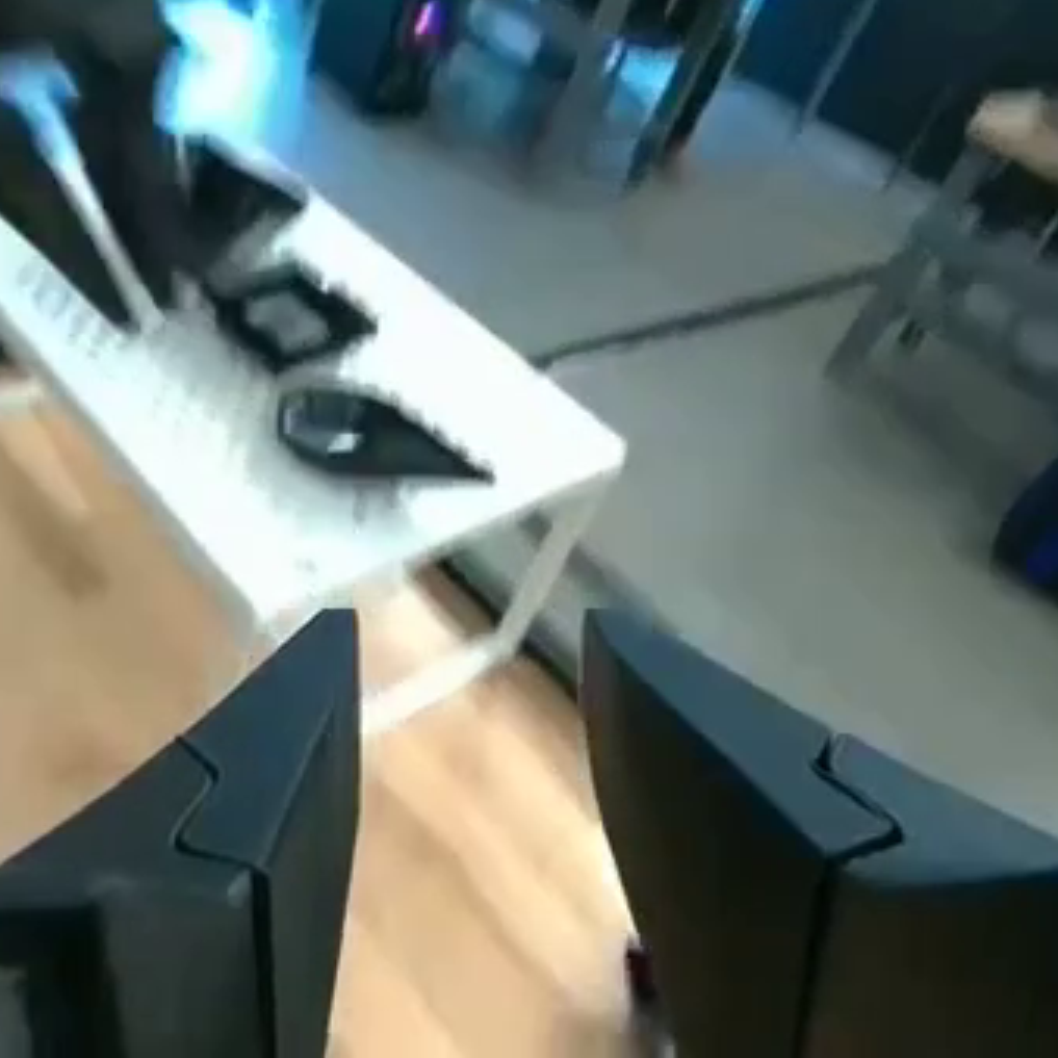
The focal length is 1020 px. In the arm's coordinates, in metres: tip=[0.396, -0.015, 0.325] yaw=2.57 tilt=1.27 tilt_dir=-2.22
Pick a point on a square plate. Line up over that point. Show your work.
Square plate: at (291, 316)
Going straight down, the gripper lands: below the picture
Offset right in the picture ≈ -0.024 m
Offset up in the picture ≈ 0.346 m
Picture right, in the arm's axes = (cos(yaw), sin(yaw)) = (cos(2.57), sin(2.57)) = (-0.841, 0.541)
Picture up, in the arm's axes = (-sin(yaw), cos(yaw)) = (-0.541, -0.841)
Move = offset right × picture right + offset up × picture up = -0.024 × (-0.841, 0.541) + 0.346 × (-0.541, -0.841) = (-0.167, -0.304) m
Goal = tip + move = (0.396, -0.015) + (-0.167, -0.304) = (0.229, -0.319) m
Distance to move = √((-0.167)² + (-0.304)²) = 0.347 m
Lined up before the move (within 0.02 m)? 0.347 ≥ 0.02, so no
